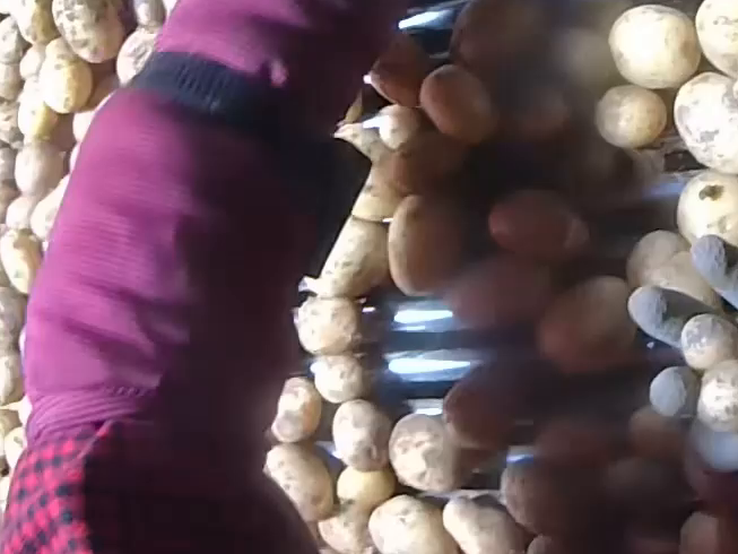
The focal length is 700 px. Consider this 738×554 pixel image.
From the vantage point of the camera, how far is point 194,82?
258 millimetres

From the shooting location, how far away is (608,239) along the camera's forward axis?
0.362 metres

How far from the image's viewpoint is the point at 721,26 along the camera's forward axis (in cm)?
29.2

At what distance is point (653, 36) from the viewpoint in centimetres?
31.2

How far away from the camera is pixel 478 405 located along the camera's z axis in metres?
0.390

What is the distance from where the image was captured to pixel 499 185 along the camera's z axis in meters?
0.371

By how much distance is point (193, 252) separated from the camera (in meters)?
0.233

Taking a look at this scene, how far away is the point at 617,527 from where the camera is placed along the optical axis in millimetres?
363

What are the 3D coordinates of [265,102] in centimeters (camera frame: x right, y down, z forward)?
(-4.2, -6.5, 26.2)

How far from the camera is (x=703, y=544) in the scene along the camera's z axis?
0.329m
